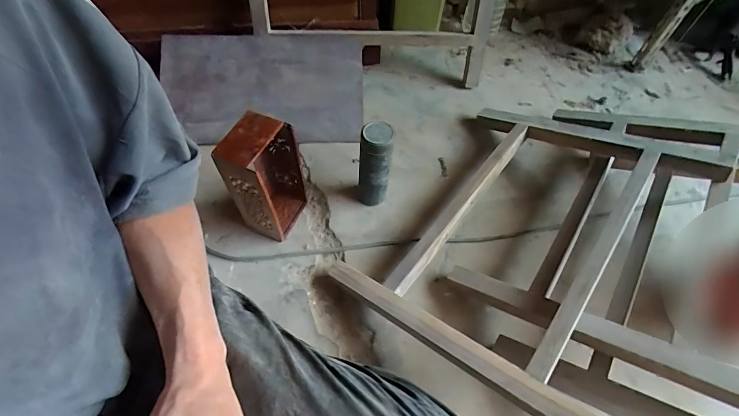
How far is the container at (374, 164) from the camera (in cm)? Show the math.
Opposite edges: (377, 121), (374, 205)
Real span ~ 19.1 cm
Span in the image = sqrt((377 - 374)**2 + (205 - 121)**2) = 84 px
Focal length ~ 380 px
Distance from the camera = focal length * real span / span in the image = 380 * 19.1 / 84 = 86.4 cm
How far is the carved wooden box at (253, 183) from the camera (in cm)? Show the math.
Opposite edges: (240, 118), (293, 226)
Real span ~ 24.9 cm
Span in the image = sqrt((293 - 240)**2 + (226 - 118)**2) = 120 px
Distance from the camera = focal length * real span / span in the image = 380 * 24.9 / 120 = 78.8 cm
